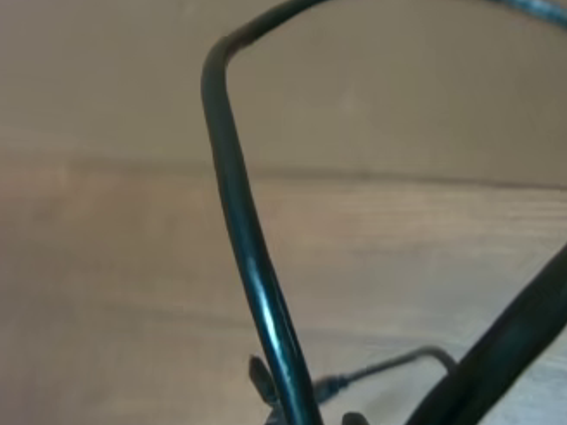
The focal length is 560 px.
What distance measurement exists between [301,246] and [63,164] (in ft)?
1.149

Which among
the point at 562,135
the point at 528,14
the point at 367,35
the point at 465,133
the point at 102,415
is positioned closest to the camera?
the point at 528,14

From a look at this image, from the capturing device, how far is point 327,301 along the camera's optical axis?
0.520 m

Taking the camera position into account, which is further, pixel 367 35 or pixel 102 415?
pixel 102 415

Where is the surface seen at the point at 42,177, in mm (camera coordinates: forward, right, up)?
(732, -299, 43)

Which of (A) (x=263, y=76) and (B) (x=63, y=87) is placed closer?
(A) (x=263, y=76)

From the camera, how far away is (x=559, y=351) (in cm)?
42.9

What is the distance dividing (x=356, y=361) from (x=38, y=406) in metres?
0.329

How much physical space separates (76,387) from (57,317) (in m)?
0.087

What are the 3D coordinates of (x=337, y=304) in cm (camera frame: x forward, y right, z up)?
(51.5, 5.1, -8.6)

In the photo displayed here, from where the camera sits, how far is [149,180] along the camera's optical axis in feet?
2.187

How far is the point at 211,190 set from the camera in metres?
0.628

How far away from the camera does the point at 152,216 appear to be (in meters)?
0.640

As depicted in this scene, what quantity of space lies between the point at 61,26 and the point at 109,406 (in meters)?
0.346

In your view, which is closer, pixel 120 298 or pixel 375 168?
pixel 375 168

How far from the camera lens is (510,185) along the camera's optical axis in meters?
0.508

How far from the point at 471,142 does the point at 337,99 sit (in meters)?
0.119

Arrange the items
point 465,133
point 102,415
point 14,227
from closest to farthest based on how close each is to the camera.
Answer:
point 465,133 → point 102,415 → point 14,227

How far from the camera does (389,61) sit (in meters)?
0.410

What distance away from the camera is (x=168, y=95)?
0.530 metres

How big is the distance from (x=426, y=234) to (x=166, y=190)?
0.982 ft

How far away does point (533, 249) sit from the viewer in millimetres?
474

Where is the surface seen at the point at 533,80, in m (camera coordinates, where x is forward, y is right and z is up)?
(0.384, 0.176, 0.093)
